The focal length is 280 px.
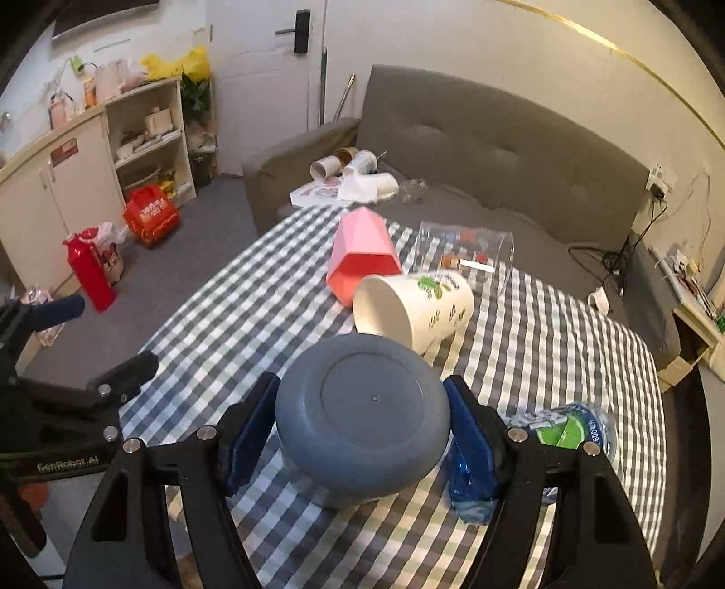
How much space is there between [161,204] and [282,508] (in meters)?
1.468

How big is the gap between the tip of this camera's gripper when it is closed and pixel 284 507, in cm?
10.7

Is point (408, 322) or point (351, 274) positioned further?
point (351, 274)

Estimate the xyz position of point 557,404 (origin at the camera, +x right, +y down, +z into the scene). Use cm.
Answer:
(18.0, 9.2, 20.1)

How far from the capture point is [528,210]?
85.5 cm

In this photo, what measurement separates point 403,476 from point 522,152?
3.464ft

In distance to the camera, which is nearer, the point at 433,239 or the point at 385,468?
the point at 385,468

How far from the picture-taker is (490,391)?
0.210m

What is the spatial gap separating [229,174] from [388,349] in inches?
80.46

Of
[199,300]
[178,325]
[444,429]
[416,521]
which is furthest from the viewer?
[199,300]

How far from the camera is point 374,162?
925 mm

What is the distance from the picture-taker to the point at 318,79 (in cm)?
98.6

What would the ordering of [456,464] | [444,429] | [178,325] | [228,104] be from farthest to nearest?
[228,104] > [178,325] > [456,464] > [444,429]

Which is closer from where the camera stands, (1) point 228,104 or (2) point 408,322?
(2) point 408,322

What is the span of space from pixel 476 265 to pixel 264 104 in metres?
1.561

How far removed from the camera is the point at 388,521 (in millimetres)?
139

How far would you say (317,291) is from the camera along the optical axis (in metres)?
0.269

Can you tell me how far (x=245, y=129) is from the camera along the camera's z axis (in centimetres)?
134.7

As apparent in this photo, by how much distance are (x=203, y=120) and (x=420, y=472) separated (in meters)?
2.110

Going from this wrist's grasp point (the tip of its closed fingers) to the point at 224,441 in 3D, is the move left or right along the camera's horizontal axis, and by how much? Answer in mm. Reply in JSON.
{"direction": "left", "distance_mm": 41}

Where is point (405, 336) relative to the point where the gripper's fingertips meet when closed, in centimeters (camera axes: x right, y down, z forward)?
(2.8, -1.5, 5.9)

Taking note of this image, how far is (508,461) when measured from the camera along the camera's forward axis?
63 millimetres

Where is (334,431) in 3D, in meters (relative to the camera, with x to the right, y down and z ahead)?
(-0.009, 0.039, 0.080)

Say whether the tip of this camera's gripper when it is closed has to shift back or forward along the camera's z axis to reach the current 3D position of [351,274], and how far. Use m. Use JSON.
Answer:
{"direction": "forward", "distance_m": 0.102}

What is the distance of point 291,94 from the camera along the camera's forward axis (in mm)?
1092

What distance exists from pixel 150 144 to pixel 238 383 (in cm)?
158.7

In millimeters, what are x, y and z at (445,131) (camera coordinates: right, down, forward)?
(302, -631, 849)
